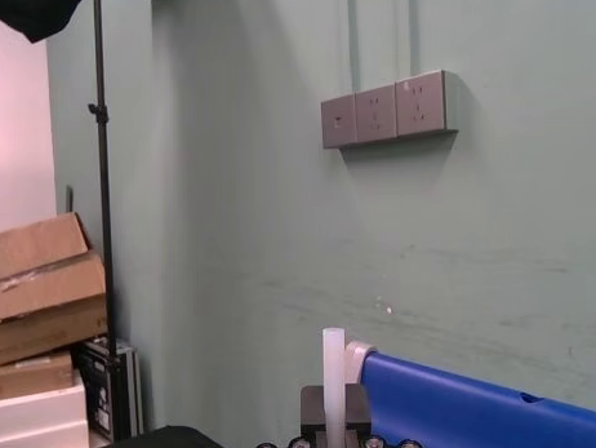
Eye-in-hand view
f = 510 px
which one closer to camera, the point at x=247, y=248 or the point at x=310, y=168? Reply in plain English.

I'd say the point at x=310, y=168.

quick q: the point at x=445, y=101 under 1.1 metres from the cam? True or false?

True.

How much is the distance from the point at x=445, y=101 to the point at x=27, y=205? Report lengths in m. Reply in plain English.

2.23 metres or so.

Checking: how far is the point at x=71, y=160 from the point at x=247, y=248? Report lengths in m. Reply in plain English.

Best guess: 1.39 metres.

how far away is the point at x=71, y=160 from the camera in this shot
Report lengths in m. Reply in plain English.

Maybe 2.23 metres.

Which has the lower depth value, the point at x=27, y=205 or the point at x=71, y=394? Reply in plain English.

The point at x=71, y=394 sits closer.

What distance separates the point at x=570, y=367 from the camera? Report lengths in m. Reply in plain English.

It's roughly 0.65 metres from the lens.

